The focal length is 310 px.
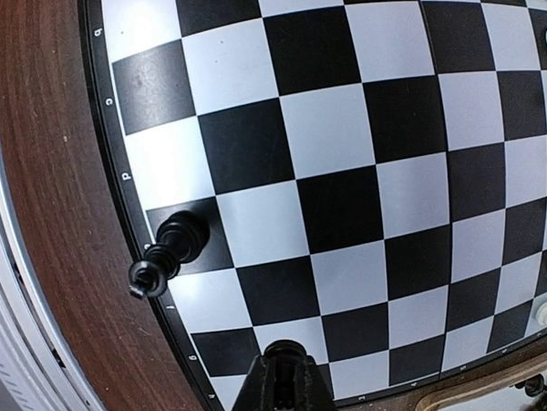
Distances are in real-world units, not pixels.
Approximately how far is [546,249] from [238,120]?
0.17m

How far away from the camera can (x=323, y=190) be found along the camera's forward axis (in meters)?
0.12

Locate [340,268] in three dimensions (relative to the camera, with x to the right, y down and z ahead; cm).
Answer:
(2.8, 2.7, 12.6)

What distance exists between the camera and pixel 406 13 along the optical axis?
0.320 ft

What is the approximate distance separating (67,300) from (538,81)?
28.4cm

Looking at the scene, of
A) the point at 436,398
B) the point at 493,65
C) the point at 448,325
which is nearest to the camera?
the point at 493,65

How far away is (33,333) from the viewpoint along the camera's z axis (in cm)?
16.6

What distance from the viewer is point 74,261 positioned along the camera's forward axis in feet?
0.49

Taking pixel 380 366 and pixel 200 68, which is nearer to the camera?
pixel 200 68

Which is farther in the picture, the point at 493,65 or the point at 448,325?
the point at 448,325

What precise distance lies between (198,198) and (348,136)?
6.2 cm

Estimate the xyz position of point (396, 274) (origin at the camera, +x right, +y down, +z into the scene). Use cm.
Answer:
(5.4, 3.0, 12.6)

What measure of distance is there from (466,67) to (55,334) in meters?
0.28

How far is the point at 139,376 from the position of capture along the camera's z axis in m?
0.17

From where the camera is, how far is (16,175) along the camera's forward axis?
0.448 feet

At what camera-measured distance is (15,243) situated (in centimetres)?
14.7

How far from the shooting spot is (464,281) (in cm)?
12.8

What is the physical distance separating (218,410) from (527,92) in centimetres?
23.5

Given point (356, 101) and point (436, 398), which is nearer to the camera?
point (356, 101)

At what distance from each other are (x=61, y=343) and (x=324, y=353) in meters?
0.18

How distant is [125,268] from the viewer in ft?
0.49

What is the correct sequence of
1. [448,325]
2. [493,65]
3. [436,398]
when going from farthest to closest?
[436,398] > [448,325] > [493,65]

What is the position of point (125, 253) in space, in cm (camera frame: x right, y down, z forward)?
(-7.6, 2.5, 14.6)
